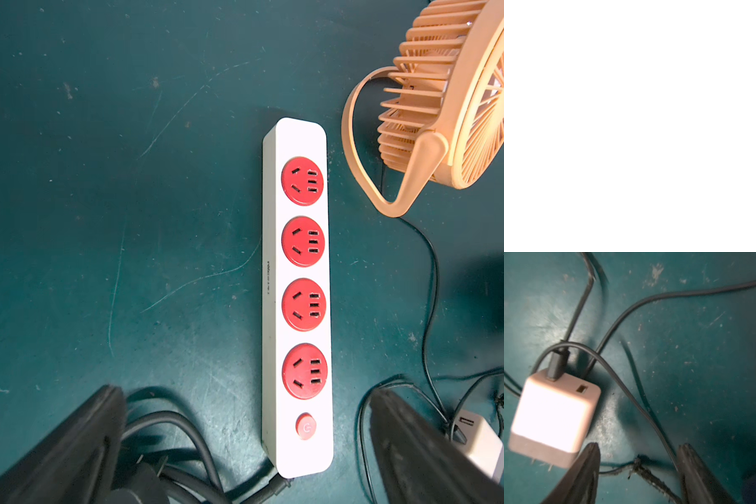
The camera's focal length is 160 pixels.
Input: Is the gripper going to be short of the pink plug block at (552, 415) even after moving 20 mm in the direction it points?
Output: no
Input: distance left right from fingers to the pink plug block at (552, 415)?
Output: left: 48 mm
